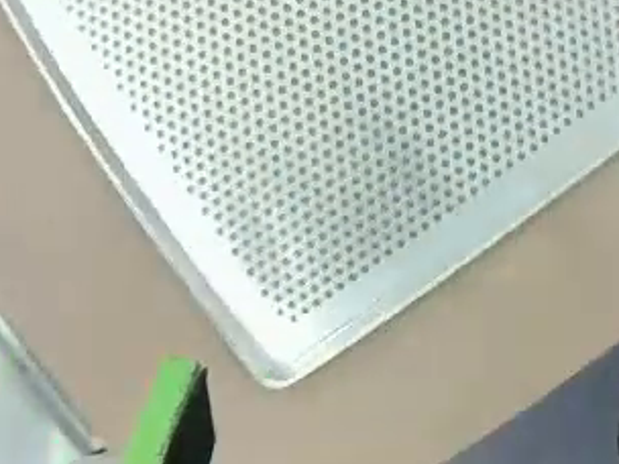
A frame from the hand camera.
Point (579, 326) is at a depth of 15.8 inches.
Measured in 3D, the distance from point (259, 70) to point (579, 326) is 9.1 inches.
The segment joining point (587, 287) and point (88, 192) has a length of 11.5 inches.
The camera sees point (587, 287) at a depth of 15.7 inches.
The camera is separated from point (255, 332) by 16.3 inches.
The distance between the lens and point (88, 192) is 16.4 inches.
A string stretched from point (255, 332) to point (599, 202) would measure 8.1 inches.
